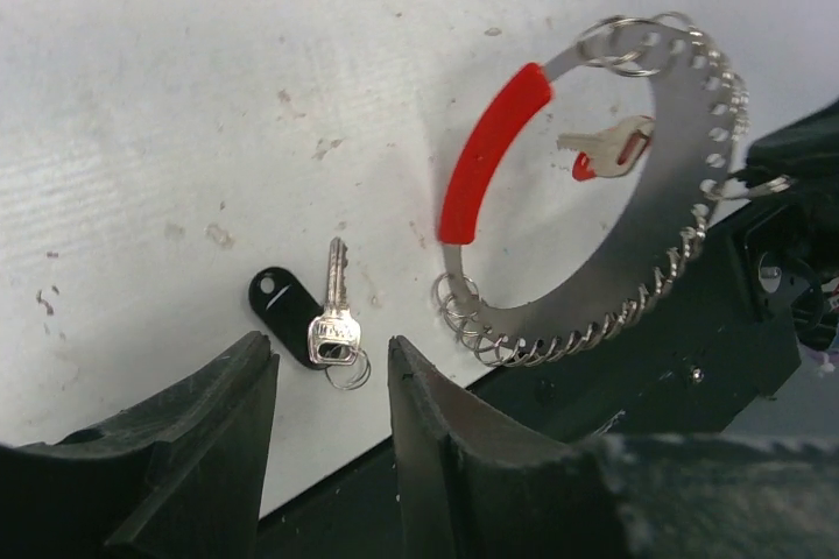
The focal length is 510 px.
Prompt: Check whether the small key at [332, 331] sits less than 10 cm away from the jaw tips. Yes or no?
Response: Yes.

